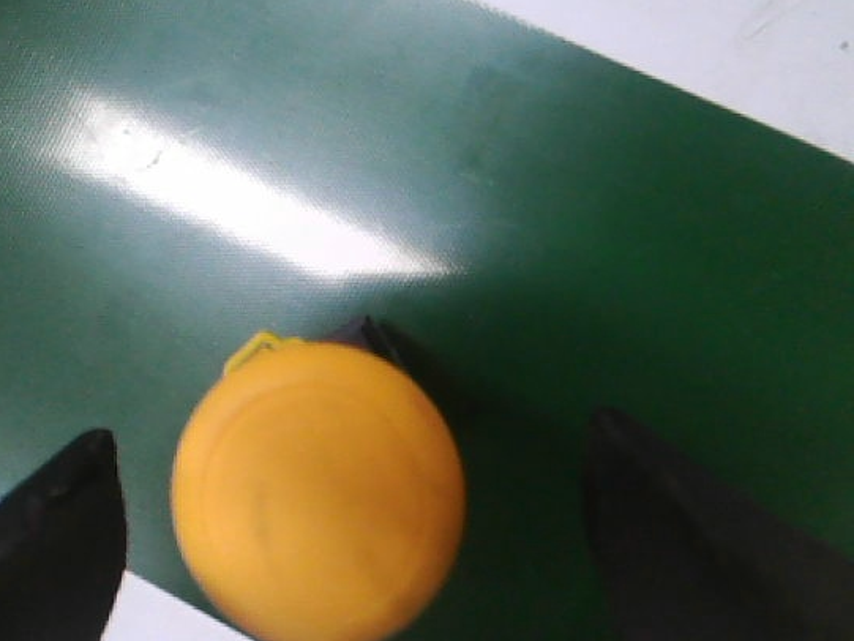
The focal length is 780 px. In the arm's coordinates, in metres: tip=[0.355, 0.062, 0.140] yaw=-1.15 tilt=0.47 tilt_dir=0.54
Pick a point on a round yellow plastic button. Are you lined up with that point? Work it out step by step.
Round yellow plastic button: at (319, 496)
Going straight down, the gripper lands at: (364, 482)
Offset right in the picture: about -0.004 m
Offset up in the picture: about 0.002 m
Picture right, in the arm's axes = (cos(yaw), sin(yaw)) = (cos(-1.15), sin(-1.15)) = (0.408, -0.913)
Picture up, in the arm's axes = (-sin(yaw), cos(yaw)) = (0.913, 0.408)
Move = offset right * picture right + offset up * picture up = -0.004 * (0.408, -0.913) + 0.002 * (0.913, 0.408) = (0.000, 0.004) m
New position = tip + move = (0.355, 0.062) + (0.000, 0.004) = (0.355, 0.066) m
Length of the move = sqrt(0.000^2 + 0.004^2) = 0.004 m
Lined up (within 0.02 m)? 0.004 < 0.02, so yes
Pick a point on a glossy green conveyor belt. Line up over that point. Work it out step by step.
Glossy green conveyor belt: at (116, 114)
Going straight down, the gripper lands at: (364, 482)
Offset right in the picture: about -0.057 m
Offset up in the picture: about 0.075 m
Picture right, in the arm's axes = (cos(yaw), sin(yaw)) = (cos(-1.15), sin(-1.15)) = (0.408, -0.913)
Picture up, in the arm's axes = (-sin(yaw), cos(yaw)) = (0.913, 0.408)
Move = offset right * picture right + offset up * picture up = -0.057 * (0.408, -0.913) + 0.075 * (0.913, 0.408) = (0.045, 0.083) m
New position = tip + move = (0.355, 0.062) + (0.045, 0.083) = (0.400, 0.145) m
Length of the move = sqrt(0.045^2 + 0.083^2) = 0.094 m
Lined up to begin with (within 0.02 m)? 0.094 >= 0.02, so no
